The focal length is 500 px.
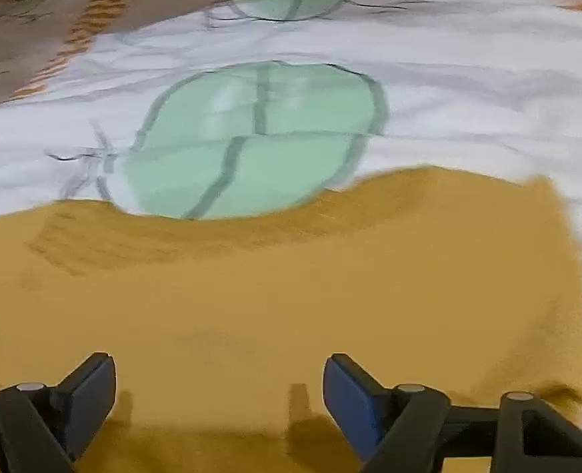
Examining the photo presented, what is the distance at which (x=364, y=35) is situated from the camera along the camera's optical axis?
51.5 cm

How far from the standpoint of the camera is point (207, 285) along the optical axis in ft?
0.880

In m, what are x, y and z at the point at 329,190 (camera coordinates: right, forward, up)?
(0.025, 0.325, 0.030)

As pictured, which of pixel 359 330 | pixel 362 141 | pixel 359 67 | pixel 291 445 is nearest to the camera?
pixel 291 445

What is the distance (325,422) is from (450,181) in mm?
166

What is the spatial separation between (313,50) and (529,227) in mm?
360

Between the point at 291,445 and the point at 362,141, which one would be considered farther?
the point at 362,141

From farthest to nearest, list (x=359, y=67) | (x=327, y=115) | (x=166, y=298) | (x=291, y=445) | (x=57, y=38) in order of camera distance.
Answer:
(x=57, y=38) > (x=359, y=67) > (x=327, y=115) > (x=166, y=298) > (x=291, y=445)

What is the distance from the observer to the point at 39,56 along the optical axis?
0.812m

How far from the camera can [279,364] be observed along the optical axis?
217 mm

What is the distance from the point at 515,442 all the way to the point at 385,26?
0.524 meters

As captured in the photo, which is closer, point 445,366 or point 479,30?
point 445,366

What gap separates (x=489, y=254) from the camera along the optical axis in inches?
9.41

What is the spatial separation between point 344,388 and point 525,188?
0.198 m

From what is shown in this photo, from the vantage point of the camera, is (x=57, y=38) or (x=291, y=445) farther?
(x=57, y=38)

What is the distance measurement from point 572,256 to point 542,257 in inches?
0.66

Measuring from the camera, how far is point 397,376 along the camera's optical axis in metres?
0.198

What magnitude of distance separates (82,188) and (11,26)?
0.733 meters

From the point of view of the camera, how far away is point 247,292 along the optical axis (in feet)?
0.843

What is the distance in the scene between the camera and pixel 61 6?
3.015 feet

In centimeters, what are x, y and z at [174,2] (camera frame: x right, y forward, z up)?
(-20.9, 85.4, 44.8)

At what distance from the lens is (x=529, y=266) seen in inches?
8.92

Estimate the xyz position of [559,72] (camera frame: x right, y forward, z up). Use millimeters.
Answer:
(242, 380, 144)
